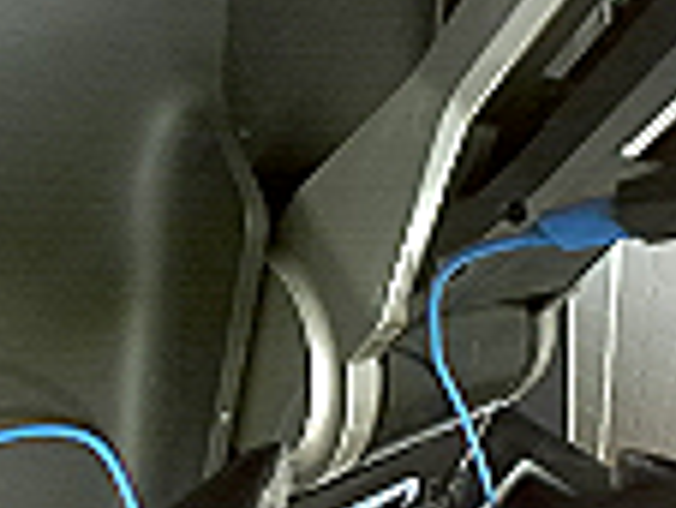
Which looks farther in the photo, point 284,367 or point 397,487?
point 397,487

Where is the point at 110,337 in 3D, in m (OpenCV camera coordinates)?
(-0.100, 0.037, 0.237)

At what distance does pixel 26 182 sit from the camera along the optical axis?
20.5 cm

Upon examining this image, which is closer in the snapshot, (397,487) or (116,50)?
(116,50)

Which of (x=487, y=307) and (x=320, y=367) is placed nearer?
(x=320, y=367)

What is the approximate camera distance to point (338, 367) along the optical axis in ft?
0.71

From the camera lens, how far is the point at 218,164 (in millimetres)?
228

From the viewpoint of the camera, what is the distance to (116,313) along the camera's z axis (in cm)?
23.7

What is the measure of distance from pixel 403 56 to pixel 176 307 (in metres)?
0.23

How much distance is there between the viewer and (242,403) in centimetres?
25.7

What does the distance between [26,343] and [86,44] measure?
12.1 centimetres

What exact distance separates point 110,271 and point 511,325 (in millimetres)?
201

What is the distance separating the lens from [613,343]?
135.8 centimetres

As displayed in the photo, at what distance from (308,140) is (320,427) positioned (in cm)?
17.1

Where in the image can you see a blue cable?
(439,349)

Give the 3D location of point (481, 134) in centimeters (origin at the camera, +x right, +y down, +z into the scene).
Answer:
(5.4, -4.5, 20.2)

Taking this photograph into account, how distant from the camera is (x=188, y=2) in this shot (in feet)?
0.76

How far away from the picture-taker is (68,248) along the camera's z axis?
21.9 centimetres
